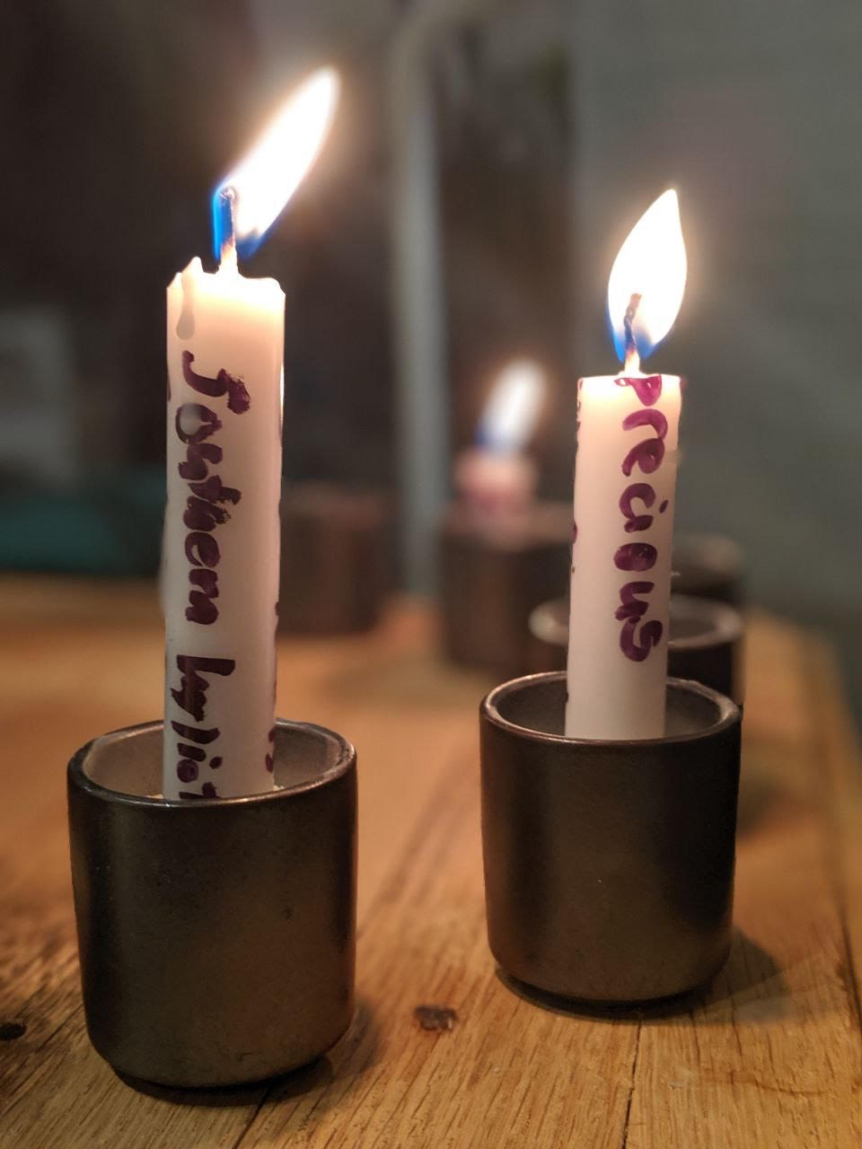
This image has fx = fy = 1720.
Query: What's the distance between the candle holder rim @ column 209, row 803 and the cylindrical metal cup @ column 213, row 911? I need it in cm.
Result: 2.0
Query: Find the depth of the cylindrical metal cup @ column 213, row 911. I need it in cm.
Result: 31.1
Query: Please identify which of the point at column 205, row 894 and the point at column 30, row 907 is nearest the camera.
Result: point at column 205, row 894
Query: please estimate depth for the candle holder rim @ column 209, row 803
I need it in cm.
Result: 30.8
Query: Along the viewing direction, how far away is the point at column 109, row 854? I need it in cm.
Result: 31.4
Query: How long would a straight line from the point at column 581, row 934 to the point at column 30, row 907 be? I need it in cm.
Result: 13.9
